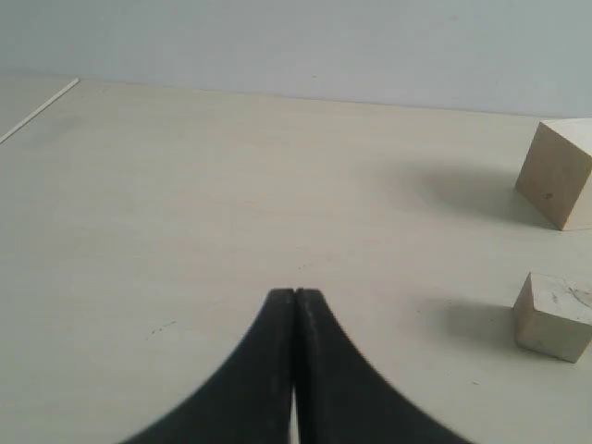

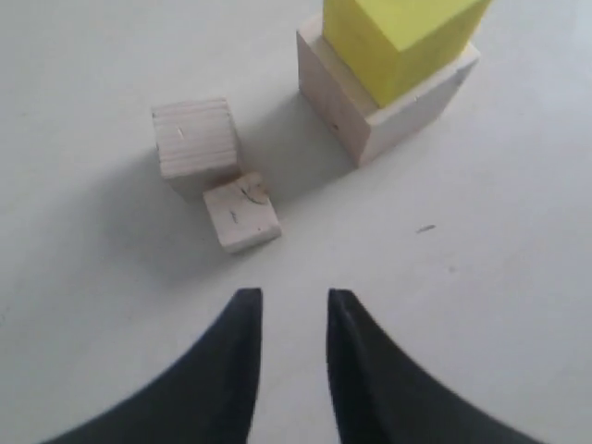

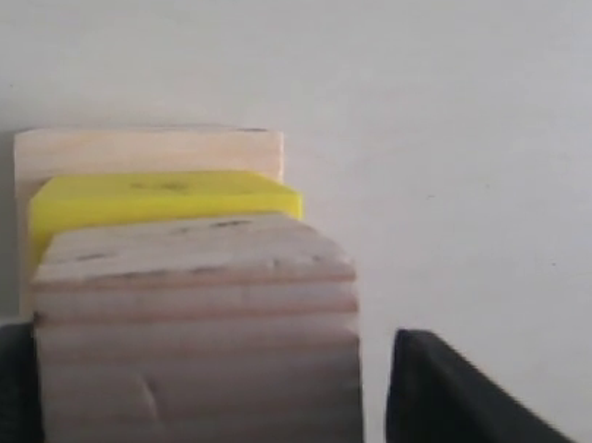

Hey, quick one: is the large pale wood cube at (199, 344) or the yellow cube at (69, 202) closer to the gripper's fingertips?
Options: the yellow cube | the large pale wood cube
the large pale wood cube
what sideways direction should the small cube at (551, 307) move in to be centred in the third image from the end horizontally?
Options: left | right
left
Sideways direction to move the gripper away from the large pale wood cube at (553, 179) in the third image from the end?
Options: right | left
left
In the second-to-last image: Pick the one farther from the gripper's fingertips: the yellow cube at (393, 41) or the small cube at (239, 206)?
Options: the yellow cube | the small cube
the small cube
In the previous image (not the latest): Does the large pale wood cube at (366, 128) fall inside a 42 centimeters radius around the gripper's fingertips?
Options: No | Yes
Yes
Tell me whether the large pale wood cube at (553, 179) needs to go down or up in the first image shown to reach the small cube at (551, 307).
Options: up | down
down
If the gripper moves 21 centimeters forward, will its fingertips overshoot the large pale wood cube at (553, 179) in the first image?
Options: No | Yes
No
